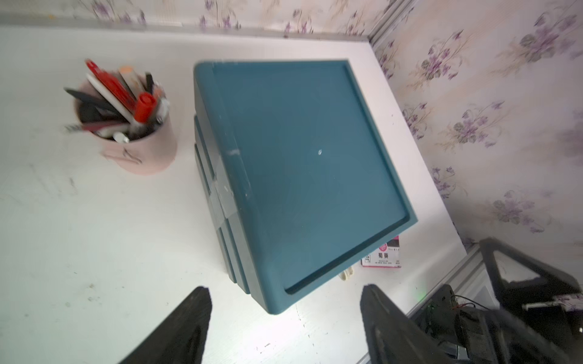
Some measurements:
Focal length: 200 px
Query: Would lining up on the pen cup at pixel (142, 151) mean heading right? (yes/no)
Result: No
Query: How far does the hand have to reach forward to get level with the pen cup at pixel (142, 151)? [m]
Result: 0.190 m
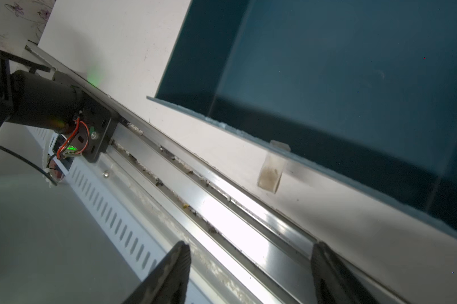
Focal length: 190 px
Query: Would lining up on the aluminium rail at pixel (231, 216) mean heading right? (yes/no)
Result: No
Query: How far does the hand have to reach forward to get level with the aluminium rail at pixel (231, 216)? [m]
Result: 0.058 m
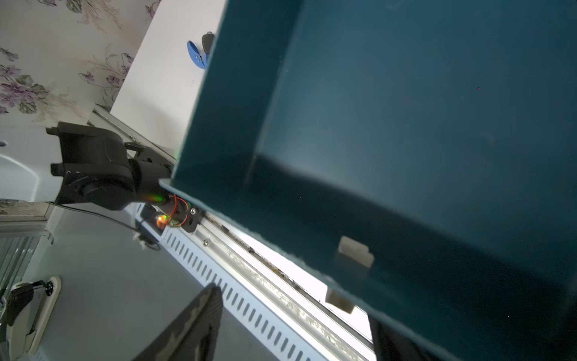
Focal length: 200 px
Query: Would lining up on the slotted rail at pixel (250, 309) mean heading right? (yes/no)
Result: No
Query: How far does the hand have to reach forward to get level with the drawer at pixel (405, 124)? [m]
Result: 0.060 m
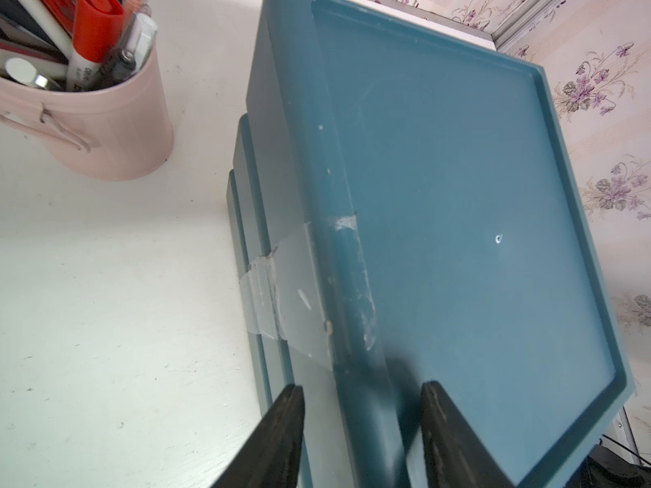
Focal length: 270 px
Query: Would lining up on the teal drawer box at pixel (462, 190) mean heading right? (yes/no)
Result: Yes
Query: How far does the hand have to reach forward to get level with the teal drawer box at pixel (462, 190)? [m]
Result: 0.070 m
